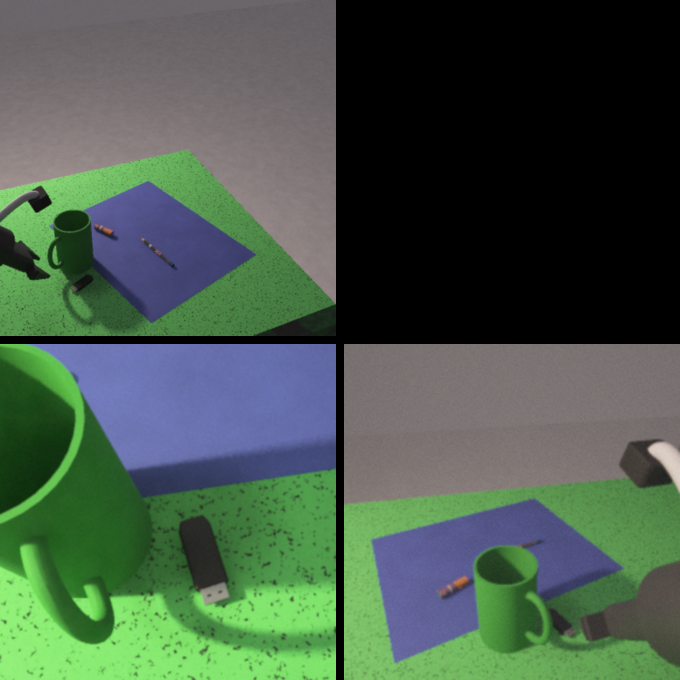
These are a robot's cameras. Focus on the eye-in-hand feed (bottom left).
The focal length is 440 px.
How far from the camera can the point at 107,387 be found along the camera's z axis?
12.16 inches

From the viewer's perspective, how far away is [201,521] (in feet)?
0.83

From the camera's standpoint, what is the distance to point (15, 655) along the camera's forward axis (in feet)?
0.83

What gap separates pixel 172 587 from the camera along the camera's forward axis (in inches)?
9.89

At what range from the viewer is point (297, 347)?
0.30 meters

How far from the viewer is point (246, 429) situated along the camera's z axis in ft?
0.92

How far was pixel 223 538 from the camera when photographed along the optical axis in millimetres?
256

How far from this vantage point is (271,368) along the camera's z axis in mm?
293
